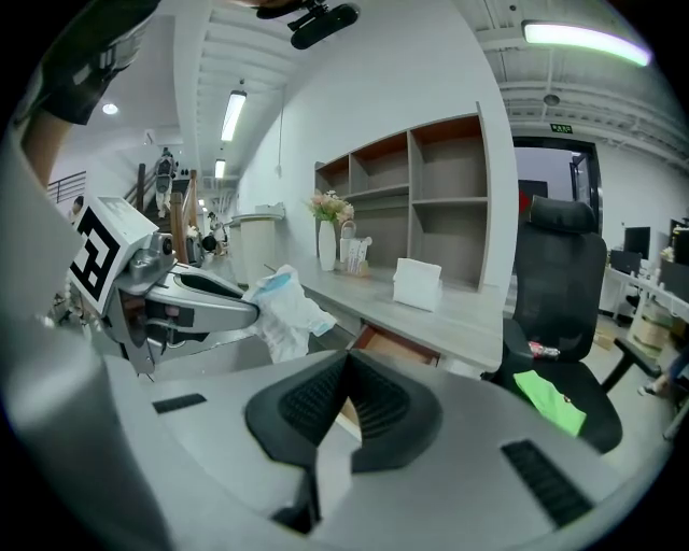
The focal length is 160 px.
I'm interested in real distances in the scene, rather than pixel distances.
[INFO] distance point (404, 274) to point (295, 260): 734 millimeters
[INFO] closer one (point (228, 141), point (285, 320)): point (285, 320)
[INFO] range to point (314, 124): 1007 millimeters
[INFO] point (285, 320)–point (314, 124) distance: 1510 millimeters
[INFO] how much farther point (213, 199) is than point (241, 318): 3840 millimeters
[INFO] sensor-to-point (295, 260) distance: 935 millimeters
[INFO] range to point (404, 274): 357 millimeters
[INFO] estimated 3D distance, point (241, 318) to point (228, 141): 4493 millimeters
